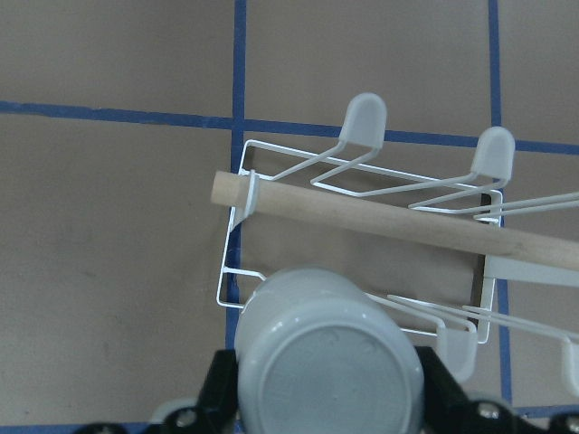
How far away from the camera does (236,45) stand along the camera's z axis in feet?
1.14

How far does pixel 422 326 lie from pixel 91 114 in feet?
1.03

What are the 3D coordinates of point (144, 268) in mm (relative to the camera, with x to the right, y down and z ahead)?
(-112, 39, 321)

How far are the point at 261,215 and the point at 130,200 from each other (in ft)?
0.33

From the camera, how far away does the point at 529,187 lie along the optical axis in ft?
1.24

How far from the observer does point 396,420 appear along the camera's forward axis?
0.14 metres

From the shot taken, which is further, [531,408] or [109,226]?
[531,408]

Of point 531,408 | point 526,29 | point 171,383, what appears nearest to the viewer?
point 171,383

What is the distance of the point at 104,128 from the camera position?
0.33 metres

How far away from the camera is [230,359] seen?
14.5cm

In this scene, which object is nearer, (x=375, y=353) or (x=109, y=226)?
(x=375, y=353)

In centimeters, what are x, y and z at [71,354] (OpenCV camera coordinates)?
(-16.1, 10.1, 30.8)

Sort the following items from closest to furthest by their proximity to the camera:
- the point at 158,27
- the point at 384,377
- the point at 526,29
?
the point at 384,377 < the point at 158,27 < the point at 526,29

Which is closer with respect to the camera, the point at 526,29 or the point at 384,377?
the point at 384,377

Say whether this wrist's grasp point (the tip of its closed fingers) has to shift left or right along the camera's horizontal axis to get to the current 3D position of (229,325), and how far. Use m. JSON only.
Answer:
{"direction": "left", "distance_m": 0.060}

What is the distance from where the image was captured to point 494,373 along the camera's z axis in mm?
358

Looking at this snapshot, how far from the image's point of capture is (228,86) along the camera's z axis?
344mm

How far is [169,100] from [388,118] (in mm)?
183

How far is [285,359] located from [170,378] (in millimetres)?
218

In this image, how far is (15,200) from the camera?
31.1 cm

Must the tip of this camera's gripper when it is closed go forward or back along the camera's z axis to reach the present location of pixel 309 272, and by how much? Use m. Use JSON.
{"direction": "forward", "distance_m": 0.035}

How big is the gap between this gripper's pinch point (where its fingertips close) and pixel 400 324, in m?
0.21

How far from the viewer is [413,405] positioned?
13.7 centimetres

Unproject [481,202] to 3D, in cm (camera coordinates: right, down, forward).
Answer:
(16.7, -1.2, 37.0)

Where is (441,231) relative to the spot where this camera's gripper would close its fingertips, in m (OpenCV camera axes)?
(0.052, -0.051, 0.019)

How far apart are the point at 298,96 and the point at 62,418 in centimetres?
30.5

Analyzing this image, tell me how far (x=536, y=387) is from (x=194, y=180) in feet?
1.12
